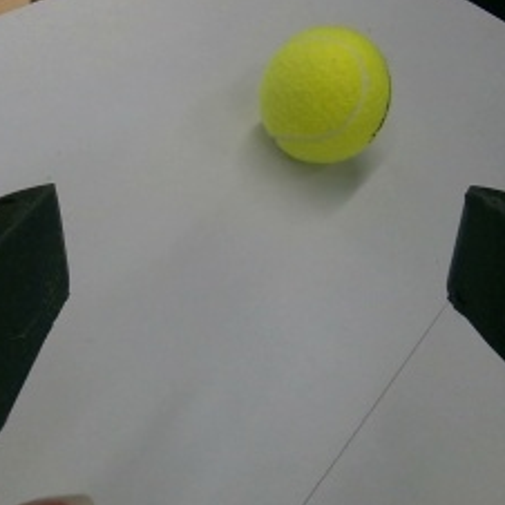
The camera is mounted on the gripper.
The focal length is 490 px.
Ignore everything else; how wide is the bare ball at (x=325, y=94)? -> around 6.2 cm
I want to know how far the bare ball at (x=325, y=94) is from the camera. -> around 22.0 cm
